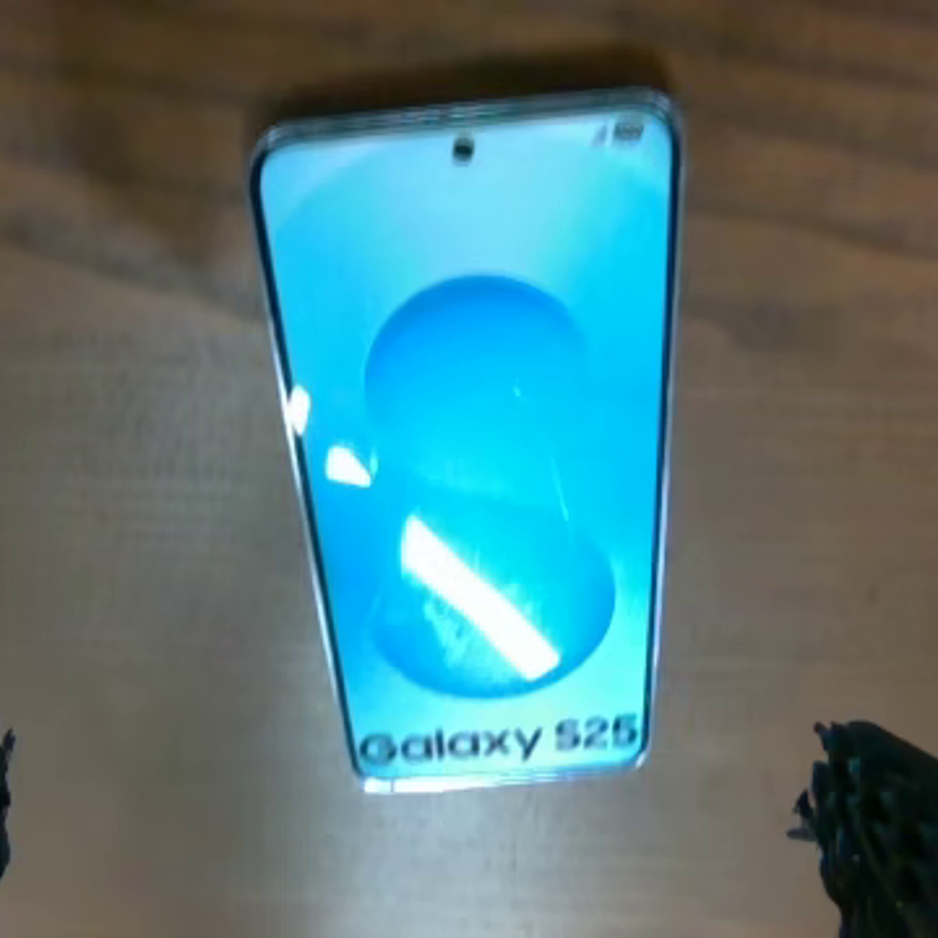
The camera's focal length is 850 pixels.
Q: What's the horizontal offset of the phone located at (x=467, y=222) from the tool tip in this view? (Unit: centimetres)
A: Should be 1.0 centimetres to the right.
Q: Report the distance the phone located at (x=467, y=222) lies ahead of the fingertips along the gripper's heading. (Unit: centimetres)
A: Approximately 7.1 centimetres.
